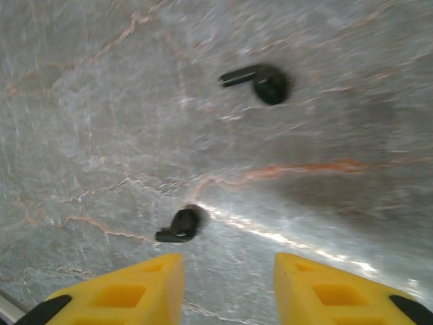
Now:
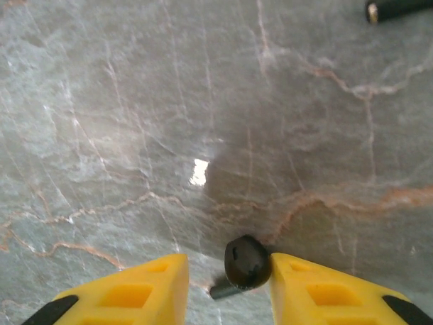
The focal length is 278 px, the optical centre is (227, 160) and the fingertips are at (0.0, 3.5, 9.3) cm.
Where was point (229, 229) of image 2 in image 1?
[168, 200]
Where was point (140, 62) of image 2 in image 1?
[126, 102]
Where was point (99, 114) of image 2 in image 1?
[103, 130]
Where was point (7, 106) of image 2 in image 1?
[53, 126]
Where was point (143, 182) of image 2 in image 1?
[123, 171]
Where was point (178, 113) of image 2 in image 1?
[143, 130]
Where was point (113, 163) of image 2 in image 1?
[108, 160]
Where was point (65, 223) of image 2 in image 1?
[76, 201]
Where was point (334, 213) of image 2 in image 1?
[219, 187]
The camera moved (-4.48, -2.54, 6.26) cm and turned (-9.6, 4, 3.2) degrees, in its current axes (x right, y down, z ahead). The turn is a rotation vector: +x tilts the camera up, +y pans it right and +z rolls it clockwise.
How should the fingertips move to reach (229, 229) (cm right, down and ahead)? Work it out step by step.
Match in image 1: (168, 200)
Lens distortion: small
Corrected for the turn = (168, 200) rotated by (9.6, -4, -3.2) degrees = (149, 157)
Disparity in x = 149 - 229 = -80 px
Pixels from centre = 149 - 227 = -78 px
Depth = (focal length × move right - pixels from centre × move ahead) / disparity = (278 × (-4.48) - (-78) × 6.26) / (-80) = (-1245.44 - (-488.28)) / (-80) = -757.16 / (-80) = 9.5 cm
Right of the camera = (x - centre x) × depth / focal length = (229 - 227) × 9.5 / 278 = 0.1 cm
Down from the camera = (y - centre y) × depth / focal length = (229 - 160) × 9.5 / 278 = 2.4 cm
Offset = (right, down, depth) - fingertips = (0.1, 2.4, 9.5) - (0.0, 3.5, 9.3) = (0.1, -1.1, 0.2) cm
Between the fingers? maybe
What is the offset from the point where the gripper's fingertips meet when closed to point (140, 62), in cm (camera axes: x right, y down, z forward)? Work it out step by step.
Match in image 1: (126, 102)
Lens distortion: small
Corrected for the turn = (126, 102) rotated by (9.6, -4, -3.2) degrees = (93, 55)
Disparity in x = 93 - 140 = -47 px
Pixels from centre = 93 - 227 = -134 px
Depth = (focal length × move right - pixels from centre × move ahead) / disparity = (278 × (-4.48) - (-134) × 6.26) / (-47) = (-1245.44 - (-838.84)) / (-47) = -406.6 / (-47) = 8.7 cm
Right of the camera = (x - centre x) × depth / focal length = (140 - 227) × 8.7 / 278 = -2.7 cm
Down from the camera = (y - centre y) × depth / focal length = (62 - 160) × 8.7 / 278 = -3.1 cm
Offset = (right, down, depth) - fingertips = (-2.7, -3.1, 8.7) - (0.0, 3.5, 9.3) = (-2.7, -6.6, -0.6) cm
Between the fingers? no
